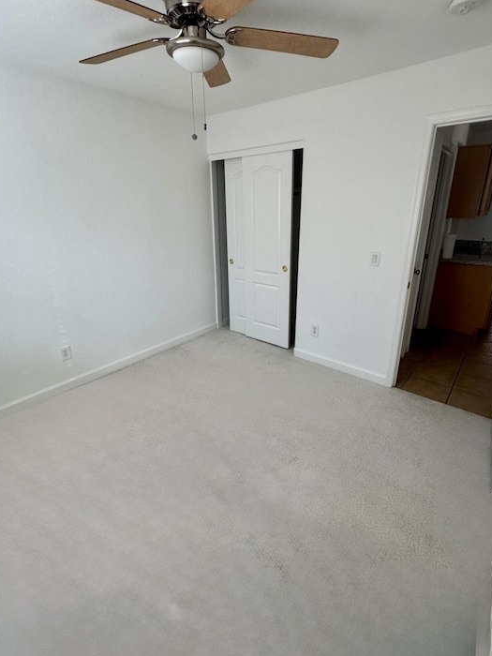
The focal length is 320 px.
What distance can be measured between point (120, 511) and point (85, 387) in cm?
143

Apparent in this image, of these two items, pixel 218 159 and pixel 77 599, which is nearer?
pixel 77 599

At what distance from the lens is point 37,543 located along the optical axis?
1.57 metres

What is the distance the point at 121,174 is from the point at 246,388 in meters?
2.19

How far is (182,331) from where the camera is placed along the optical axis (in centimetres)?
369

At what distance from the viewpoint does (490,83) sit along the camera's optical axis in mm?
1855

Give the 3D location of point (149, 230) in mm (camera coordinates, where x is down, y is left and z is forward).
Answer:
(-978, 954, 3041)

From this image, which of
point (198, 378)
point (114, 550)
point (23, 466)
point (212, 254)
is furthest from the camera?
point (212, 254)

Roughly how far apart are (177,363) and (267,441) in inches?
55.3

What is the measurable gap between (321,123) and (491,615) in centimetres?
312

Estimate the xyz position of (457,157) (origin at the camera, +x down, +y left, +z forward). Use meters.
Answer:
(-1.98, -2.45, 3.55)

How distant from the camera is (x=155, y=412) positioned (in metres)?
2.51

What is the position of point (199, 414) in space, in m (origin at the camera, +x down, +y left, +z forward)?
(0.66, 0.37, 2.49)

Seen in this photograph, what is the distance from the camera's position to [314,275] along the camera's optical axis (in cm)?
300

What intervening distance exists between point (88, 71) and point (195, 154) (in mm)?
1268

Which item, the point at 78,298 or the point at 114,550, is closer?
the point at 114,550

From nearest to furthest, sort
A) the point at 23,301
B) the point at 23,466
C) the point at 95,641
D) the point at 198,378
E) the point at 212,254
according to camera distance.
the point at 95,641
the point at 23,466
the point at 23,301
the point at 198,378
the point at 212,254

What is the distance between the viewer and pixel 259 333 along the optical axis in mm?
3771

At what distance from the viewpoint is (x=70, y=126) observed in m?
2.34

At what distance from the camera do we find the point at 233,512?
5.67ft

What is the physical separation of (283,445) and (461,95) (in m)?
2.57

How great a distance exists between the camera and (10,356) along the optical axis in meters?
2.44
